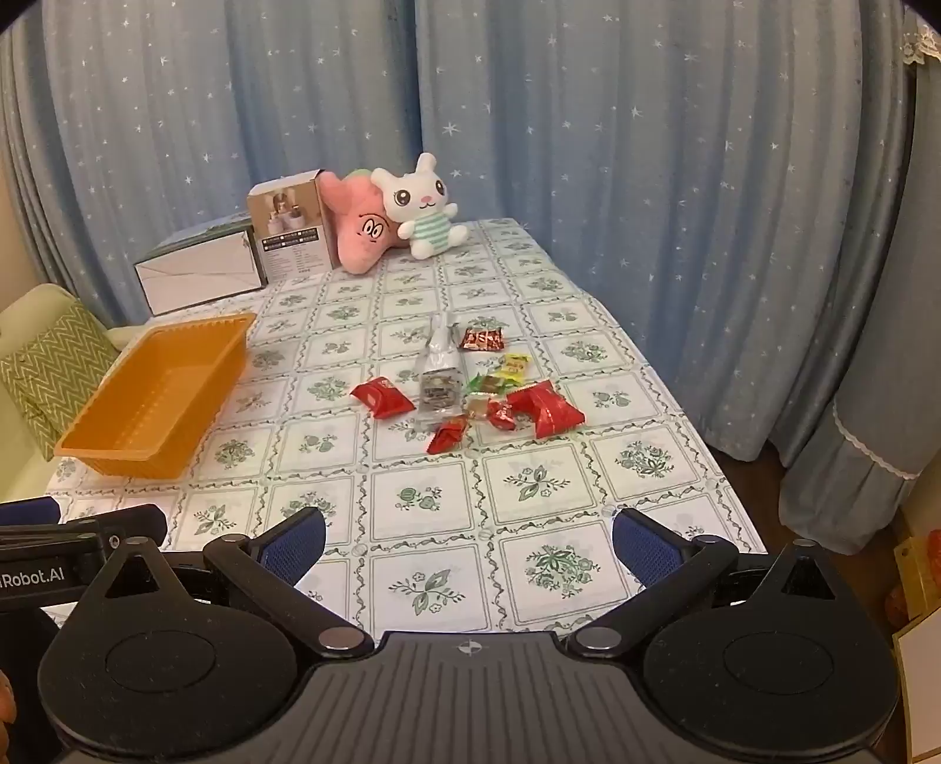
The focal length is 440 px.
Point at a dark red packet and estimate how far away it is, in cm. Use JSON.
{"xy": [481, 339], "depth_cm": 52.3}
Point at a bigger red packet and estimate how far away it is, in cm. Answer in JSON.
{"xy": [547, 411], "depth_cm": 39.7}
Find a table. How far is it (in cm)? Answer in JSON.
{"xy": [530, 488], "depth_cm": 36.6}
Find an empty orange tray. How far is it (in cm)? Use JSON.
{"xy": [93, 452], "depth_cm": 34.6}
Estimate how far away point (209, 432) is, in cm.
45.5
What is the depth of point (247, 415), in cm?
47.1
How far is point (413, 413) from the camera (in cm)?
44.9
